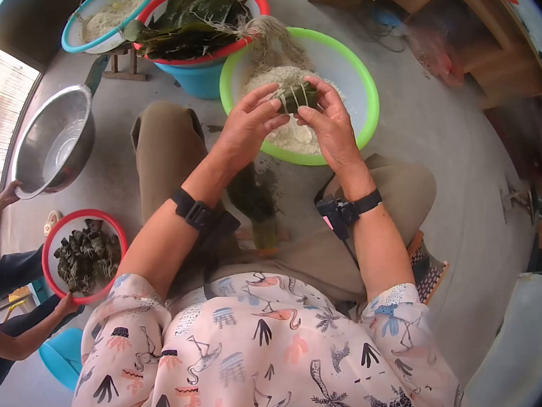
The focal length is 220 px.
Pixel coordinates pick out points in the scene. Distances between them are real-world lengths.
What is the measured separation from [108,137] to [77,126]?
156 millimetres

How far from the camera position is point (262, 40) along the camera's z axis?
440mm

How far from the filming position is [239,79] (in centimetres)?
48.1

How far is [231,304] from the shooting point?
246 millimetres

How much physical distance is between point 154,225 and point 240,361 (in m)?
0.20

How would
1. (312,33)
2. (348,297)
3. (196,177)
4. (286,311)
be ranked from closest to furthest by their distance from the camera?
(286,311) → (196,177) → (348,297) → (312,33)

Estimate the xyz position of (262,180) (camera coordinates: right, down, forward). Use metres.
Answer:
(-0.032, -0.085, 0.827)

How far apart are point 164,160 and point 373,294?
39.9 centimetres

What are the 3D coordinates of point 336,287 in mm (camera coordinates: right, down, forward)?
(123, 156, 383)

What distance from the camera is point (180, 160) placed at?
303mm

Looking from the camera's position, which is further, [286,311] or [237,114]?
[237,114]

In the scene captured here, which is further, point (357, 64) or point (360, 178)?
point (357, 64)

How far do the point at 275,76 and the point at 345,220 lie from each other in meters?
0.37

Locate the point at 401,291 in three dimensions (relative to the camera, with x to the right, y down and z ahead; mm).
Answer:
(201, 134, 280)

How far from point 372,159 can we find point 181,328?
0.61 meters

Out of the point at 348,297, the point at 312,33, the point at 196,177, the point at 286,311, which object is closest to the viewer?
the point at 286,311

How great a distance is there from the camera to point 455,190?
1.00 m

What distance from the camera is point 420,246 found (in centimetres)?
56.4

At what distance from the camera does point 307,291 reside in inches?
13.43

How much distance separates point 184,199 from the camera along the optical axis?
284 millimetres

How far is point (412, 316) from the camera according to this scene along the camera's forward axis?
0.22m

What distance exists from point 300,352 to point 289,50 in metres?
0.65
